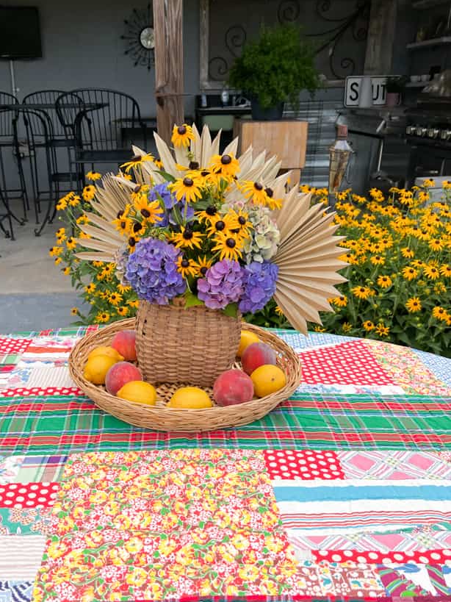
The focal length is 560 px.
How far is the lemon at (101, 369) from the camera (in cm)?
118.1
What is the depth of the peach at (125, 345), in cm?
125.7
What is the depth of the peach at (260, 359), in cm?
120.3
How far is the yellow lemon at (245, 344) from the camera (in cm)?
130.1
